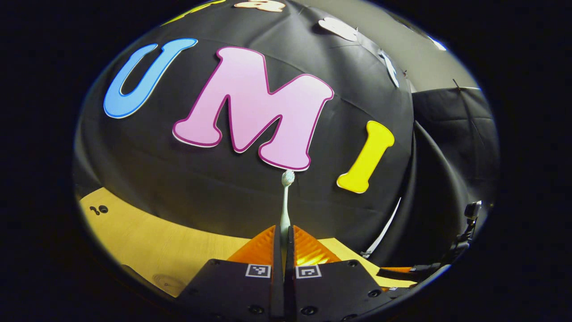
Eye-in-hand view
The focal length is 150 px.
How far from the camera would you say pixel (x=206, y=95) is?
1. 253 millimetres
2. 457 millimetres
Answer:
1
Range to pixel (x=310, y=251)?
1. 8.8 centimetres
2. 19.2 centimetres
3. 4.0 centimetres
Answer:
1
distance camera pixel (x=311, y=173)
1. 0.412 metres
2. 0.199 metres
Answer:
1
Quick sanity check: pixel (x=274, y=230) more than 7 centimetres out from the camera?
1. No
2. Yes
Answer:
2
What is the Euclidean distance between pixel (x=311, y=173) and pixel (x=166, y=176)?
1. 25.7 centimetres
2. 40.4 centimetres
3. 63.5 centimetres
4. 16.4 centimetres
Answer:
2
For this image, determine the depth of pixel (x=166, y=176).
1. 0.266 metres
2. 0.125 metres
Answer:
1
